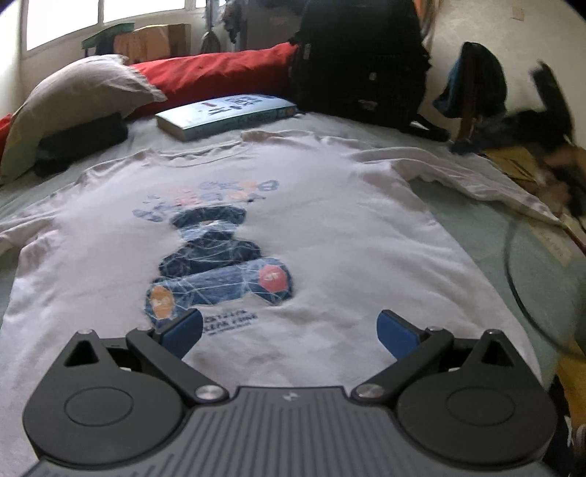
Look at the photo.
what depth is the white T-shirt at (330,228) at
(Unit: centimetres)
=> 23.5 centimetres or so.
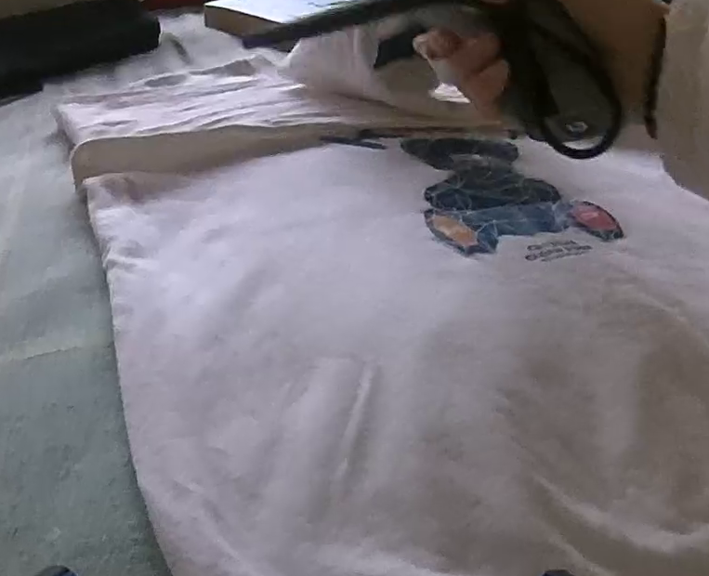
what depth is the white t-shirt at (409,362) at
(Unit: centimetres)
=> 23.8 centimetres or so.
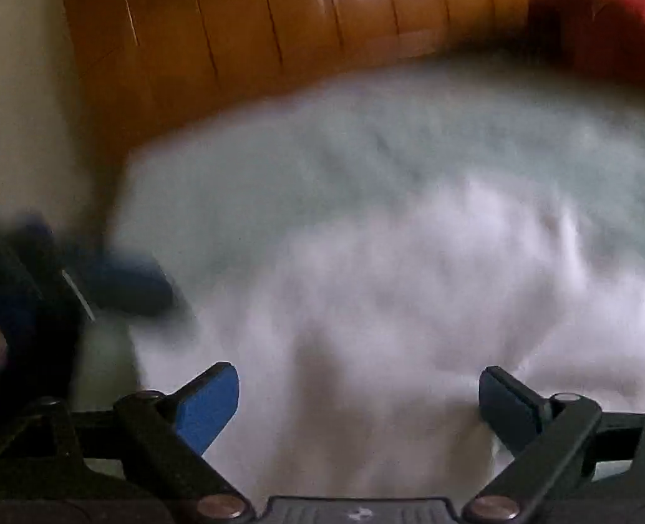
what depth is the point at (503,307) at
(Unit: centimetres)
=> 22.6 centimetres or so.
